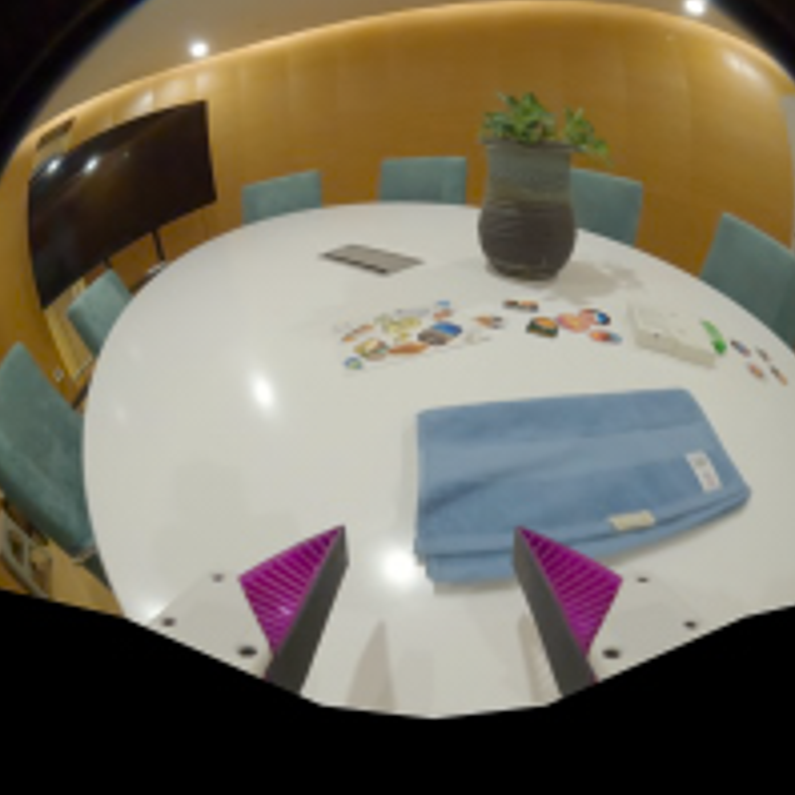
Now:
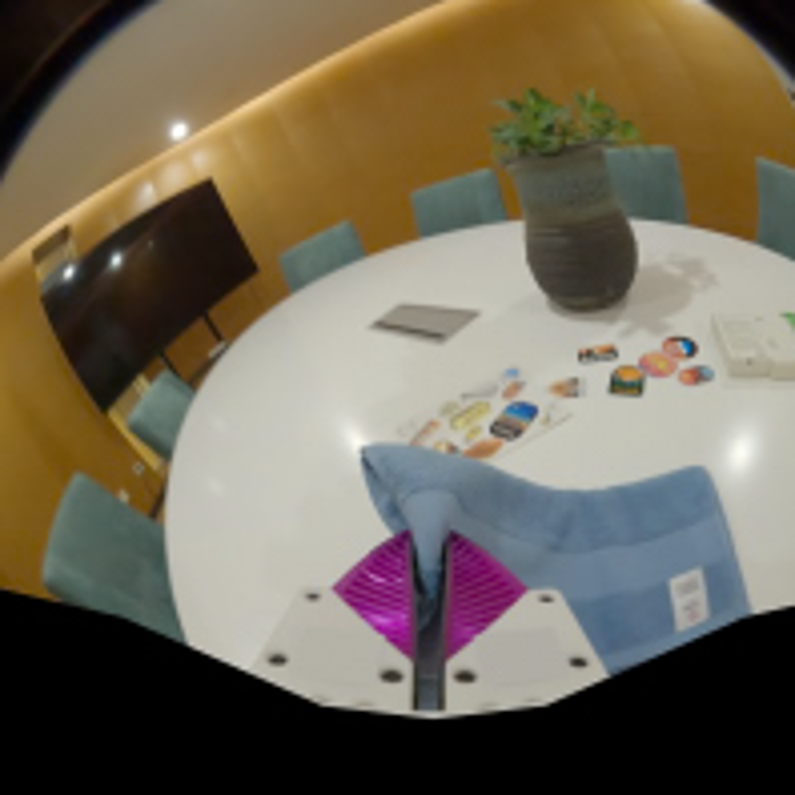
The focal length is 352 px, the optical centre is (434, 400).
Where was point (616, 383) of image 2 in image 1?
[534, 326]
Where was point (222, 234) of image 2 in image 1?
[196, 157]
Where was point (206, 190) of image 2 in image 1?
[196, 112]
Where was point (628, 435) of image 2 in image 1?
[537, 360]
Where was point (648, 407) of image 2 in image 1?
[558, 347]
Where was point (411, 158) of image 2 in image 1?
[392, 131]
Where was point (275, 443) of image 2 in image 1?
[210, 332]
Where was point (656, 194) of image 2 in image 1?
[611, 218]
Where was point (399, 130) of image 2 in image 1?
[392, 103]
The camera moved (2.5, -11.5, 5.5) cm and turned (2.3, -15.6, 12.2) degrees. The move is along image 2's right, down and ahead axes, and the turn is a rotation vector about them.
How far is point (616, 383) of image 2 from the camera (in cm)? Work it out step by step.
Same point in image 1: (534, 326)
Lens distortion: too large to triangulate
Depth by eye ≈ 41.1 cm
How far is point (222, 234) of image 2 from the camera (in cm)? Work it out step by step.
Same point in image 1: (196, 157)
Lens distortion: too large to triangulate
Depth by eye ≈ 234.3 cm
